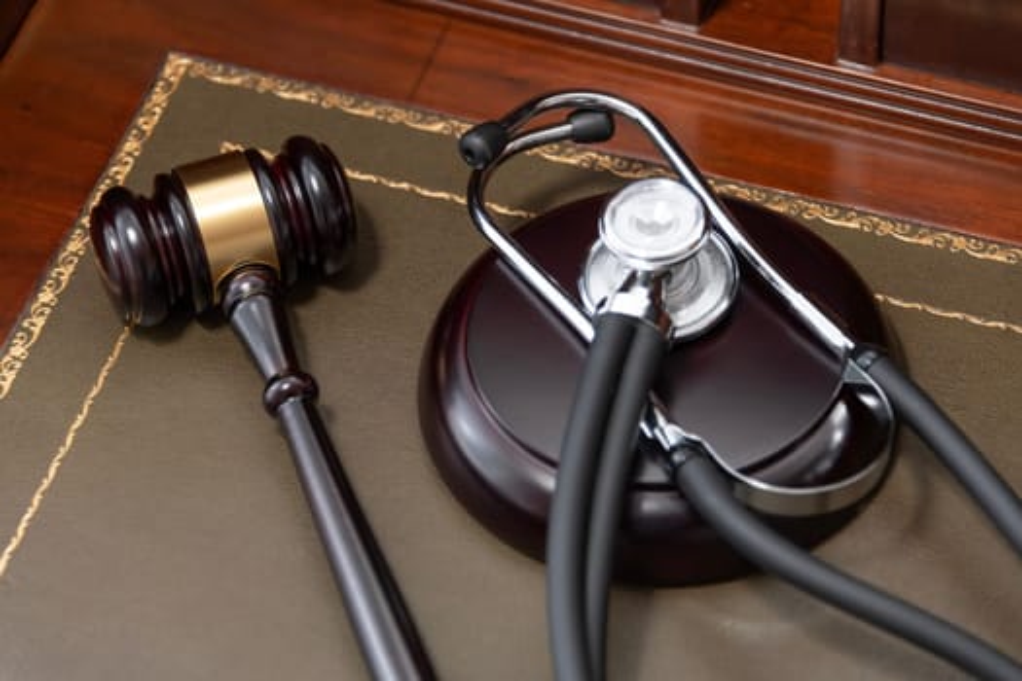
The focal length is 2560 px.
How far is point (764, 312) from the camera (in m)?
0.702
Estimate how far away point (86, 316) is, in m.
0.767
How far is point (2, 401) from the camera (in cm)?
75.0
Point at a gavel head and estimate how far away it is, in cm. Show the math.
Pixel: (222, 228)
Edges: (100, 265), (349, 191)
Size in the image = √((349 - 100)² + (265 - 191)²) = 260 px
True size ≈ 7.4 cm
Depth = focal length × true size / size in the image = 2560 × 7.4 / 260 = 72.9 cm
